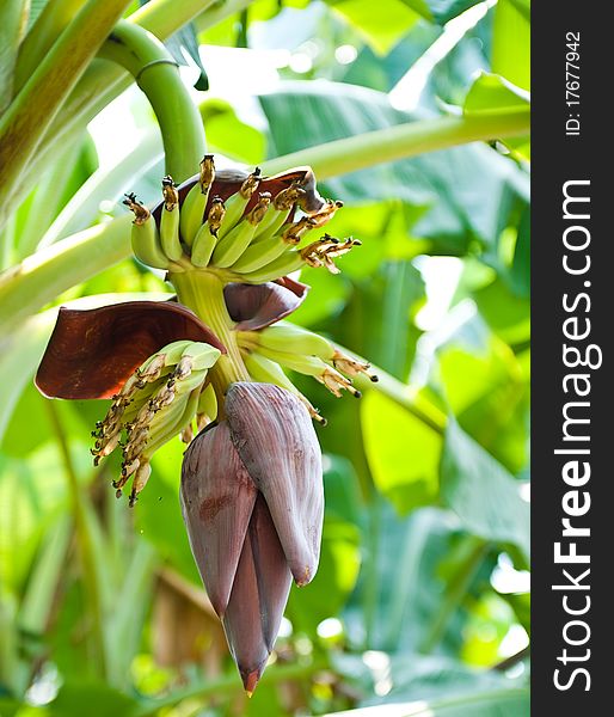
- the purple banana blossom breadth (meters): 0.10
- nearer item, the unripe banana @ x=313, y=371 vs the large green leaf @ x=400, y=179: unripe banana
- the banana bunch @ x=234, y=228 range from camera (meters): 1.23
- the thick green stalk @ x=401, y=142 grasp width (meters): 0.03
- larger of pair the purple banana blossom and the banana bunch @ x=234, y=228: purple banana blossom
